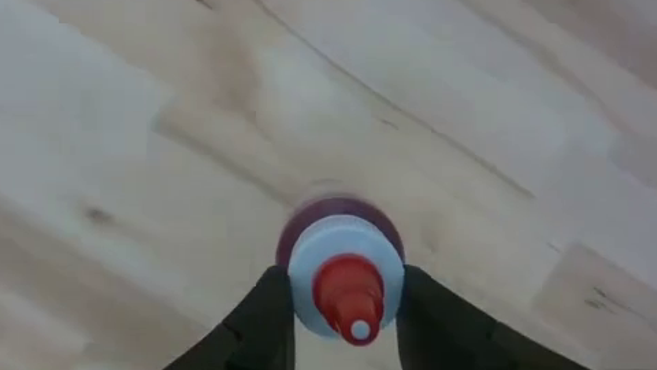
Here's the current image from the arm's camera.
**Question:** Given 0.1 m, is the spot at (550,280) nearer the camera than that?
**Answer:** no

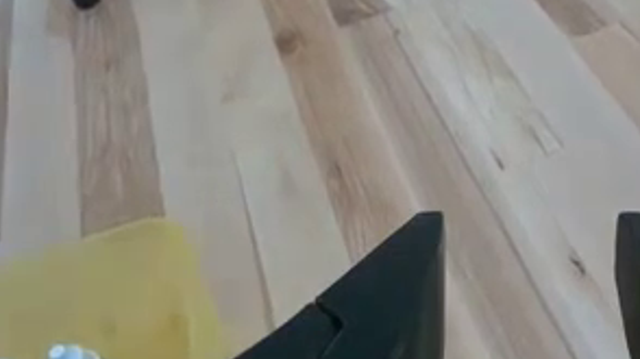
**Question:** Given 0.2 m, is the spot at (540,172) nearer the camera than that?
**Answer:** no

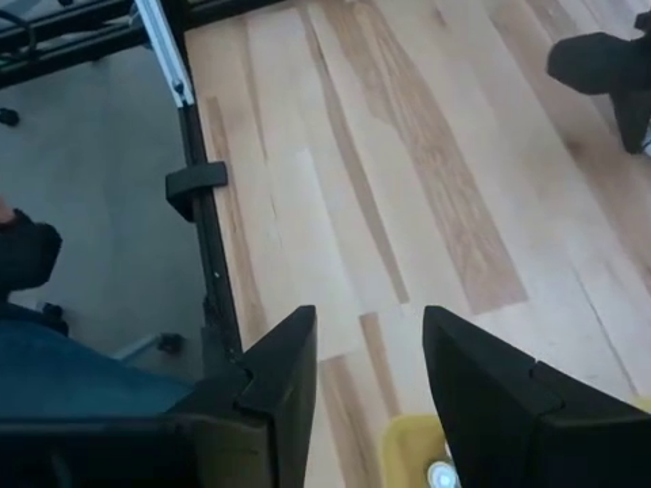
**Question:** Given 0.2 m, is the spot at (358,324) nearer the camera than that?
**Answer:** no

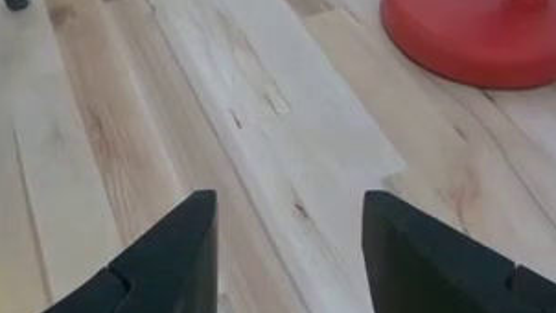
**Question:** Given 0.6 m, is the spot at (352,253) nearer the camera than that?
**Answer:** yes

